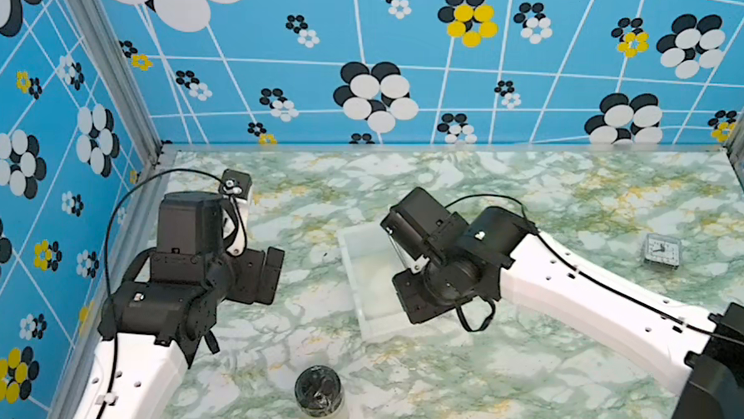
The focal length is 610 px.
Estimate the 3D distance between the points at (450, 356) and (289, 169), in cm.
49.4
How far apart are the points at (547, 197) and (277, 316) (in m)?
0.54
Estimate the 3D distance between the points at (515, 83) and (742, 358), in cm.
73.3
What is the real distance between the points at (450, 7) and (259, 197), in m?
0.49
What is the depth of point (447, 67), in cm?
113.0
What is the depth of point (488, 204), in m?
1.14
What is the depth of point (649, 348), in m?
0.50
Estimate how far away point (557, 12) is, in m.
1.04
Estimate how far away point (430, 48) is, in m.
1.10
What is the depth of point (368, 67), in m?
1.13
